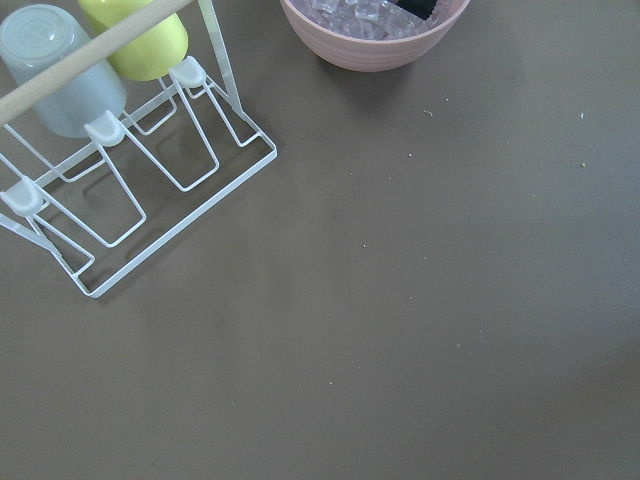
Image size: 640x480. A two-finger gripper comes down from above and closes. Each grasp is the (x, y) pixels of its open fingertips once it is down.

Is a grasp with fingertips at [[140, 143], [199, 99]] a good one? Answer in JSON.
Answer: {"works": false, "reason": "finger_hits_object"}

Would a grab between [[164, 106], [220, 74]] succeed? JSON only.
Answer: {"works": true}

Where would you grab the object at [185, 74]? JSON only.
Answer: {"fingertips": [[167, 106], [224, 87]]}

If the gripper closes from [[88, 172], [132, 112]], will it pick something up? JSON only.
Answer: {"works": true}

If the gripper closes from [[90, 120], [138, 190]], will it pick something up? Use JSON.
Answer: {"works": true}

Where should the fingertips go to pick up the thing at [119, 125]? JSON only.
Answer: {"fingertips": [[90, 158], [145, 138]]}

